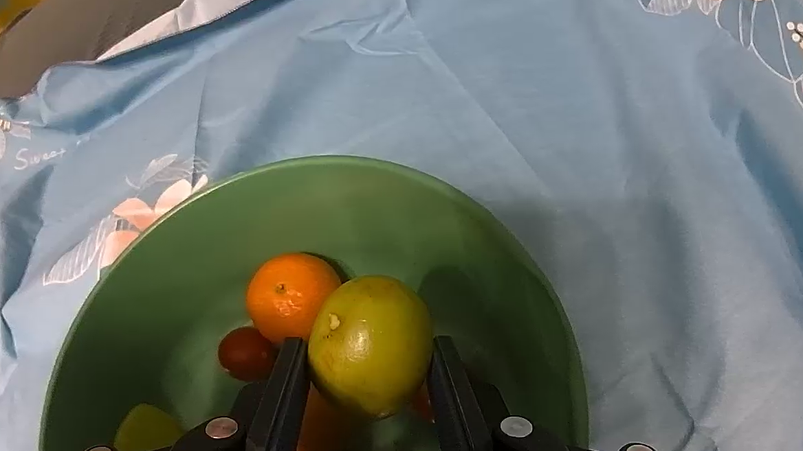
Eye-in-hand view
Input: Measure the width of the yellow-green fruit at (370, 343) from the image. A rough figure will do.
Output: roughly 3 cm
Input: farther from camera: the yellow-green fruit at (370, 343) or the red tomato-like fruit at (244, 352)?
Output: the red tomato-like fruit
Input: Can you measure the red tomato-like fruit at (244, 352) to the green fruit at (149, 427)? A rough figure will do.
Output: roughly 7 cm
